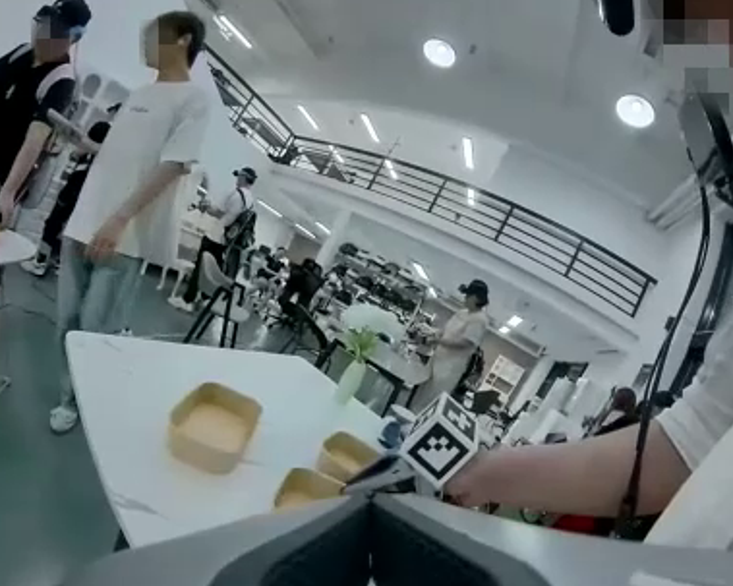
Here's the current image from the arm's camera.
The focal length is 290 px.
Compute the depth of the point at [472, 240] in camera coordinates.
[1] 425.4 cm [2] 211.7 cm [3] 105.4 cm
1
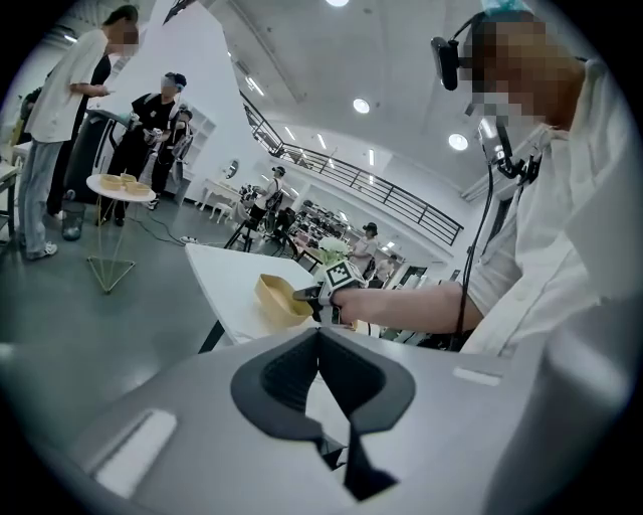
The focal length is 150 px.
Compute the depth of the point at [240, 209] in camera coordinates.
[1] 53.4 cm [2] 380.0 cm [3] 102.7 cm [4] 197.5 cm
4
